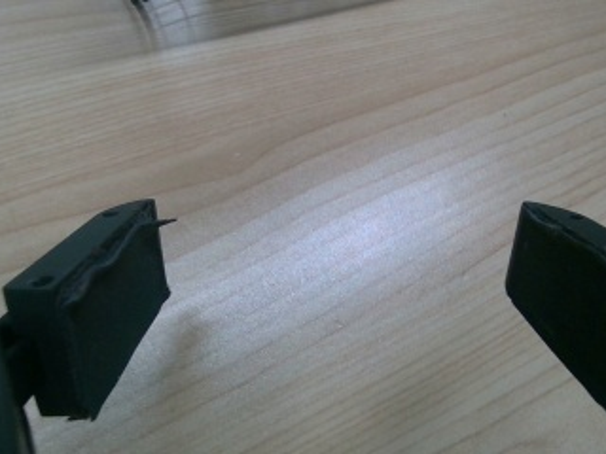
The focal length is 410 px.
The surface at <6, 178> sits 14.0 centimeters from the camera.
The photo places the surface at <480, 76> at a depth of 19.2 centimeters.
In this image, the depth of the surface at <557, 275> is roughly 8.3 centimeters.
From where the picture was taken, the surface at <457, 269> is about 14.4 centimeters away.
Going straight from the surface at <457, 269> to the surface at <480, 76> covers 10.3 centimeters.
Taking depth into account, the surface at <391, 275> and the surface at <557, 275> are 6.1 centimeters apart.
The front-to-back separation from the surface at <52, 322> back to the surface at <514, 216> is 9.3 centimeters.
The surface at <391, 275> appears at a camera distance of 14.0 centimeters.
